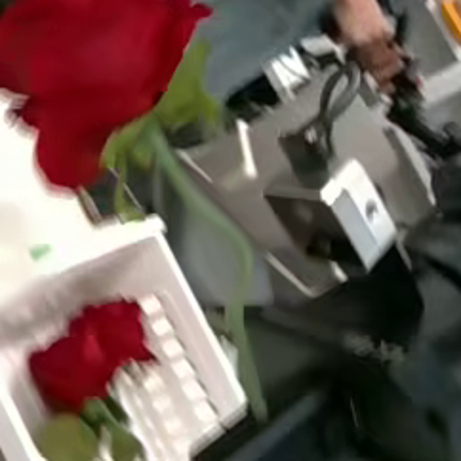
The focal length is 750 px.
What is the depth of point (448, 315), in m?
0.298
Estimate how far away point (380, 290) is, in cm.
30.6
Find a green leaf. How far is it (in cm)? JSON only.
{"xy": [65, 442], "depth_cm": 63.7}
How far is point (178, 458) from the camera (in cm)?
78.9
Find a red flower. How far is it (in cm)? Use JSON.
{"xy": [94, 345], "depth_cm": 66.2}
